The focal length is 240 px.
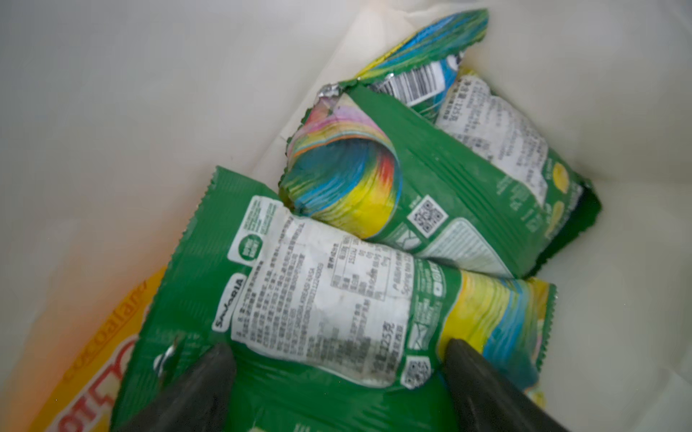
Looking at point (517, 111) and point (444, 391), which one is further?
point (517, 111)

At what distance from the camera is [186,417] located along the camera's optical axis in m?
0.066

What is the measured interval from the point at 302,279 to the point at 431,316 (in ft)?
0.162

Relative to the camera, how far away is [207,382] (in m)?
0.074

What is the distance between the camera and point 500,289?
0.098m

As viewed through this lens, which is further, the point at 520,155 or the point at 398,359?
the point at 520,155

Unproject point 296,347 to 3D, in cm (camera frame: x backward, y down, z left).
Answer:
(-8.5, 4.3, 1.5)

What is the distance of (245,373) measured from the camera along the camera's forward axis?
0.278ft

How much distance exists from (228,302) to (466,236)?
96 millimetres

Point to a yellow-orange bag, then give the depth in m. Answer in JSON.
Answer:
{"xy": [94, 355], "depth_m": 0.105}

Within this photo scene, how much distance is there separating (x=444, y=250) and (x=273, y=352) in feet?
0.250

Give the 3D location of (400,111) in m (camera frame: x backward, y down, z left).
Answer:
(-0.106, -0.042, -0.027)

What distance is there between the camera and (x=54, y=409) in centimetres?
10.0

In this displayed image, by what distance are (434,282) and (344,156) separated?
58 mm

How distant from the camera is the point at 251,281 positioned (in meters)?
0.087

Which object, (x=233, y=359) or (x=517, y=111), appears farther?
(x=517, y=111)

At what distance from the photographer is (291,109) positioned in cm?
13.4

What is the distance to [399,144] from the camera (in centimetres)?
10.2
